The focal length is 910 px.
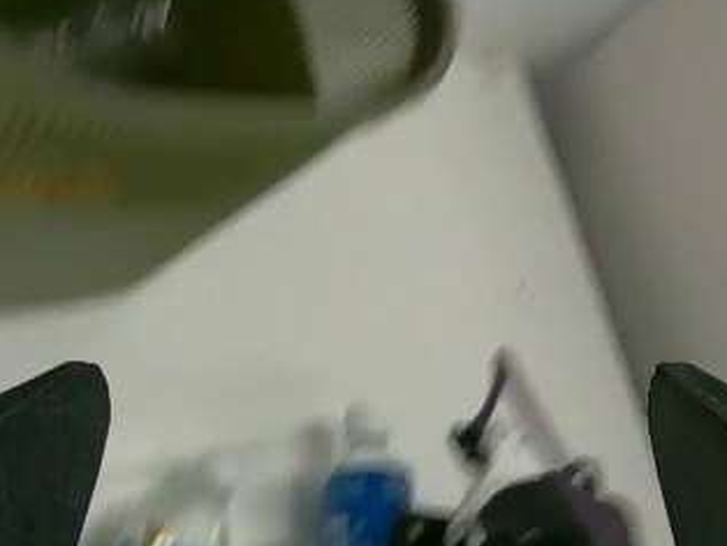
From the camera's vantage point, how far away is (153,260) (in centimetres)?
53.7

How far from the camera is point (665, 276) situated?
2.959 ft

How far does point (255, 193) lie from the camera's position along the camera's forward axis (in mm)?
455

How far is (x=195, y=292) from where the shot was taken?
643 millimetres

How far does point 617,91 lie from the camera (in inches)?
36.88

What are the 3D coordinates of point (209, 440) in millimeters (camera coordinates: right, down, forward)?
(-102, 112, 607)

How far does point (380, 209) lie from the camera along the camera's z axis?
2.514 ft

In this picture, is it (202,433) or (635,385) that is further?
(635,385)

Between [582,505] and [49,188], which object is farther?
[582,505]

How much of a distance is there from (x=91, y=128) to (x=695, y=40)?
2.278ft

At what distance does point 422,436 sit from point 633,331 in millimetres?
341

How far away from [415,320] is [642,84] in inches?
14.76

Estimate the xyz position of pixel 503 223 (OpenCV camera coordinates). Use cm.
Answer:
(13.2, -4.7, 84.6)

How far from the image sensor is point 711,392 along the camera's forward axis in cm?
12.2

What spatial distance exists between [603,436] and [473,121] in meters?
0.321

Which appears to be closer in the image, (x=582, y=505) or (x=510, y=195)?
(x=582, y=505)

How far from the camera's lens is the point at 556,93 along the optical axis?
1007mm

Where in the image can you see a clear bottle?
(109, 17)
